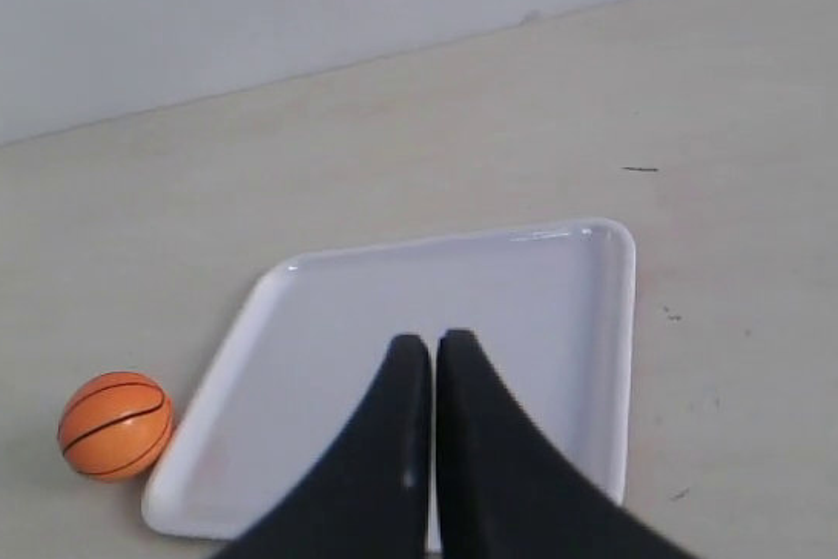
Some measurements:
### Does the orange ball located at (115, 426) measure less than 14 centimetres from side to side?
Yes

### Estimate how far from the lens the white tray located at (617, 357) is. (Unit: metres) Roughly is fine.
0.36

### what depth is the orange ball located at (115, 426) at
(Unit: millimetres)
411

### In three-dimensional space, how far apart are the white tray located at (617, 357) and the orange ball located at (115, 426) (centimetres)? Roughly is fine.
27

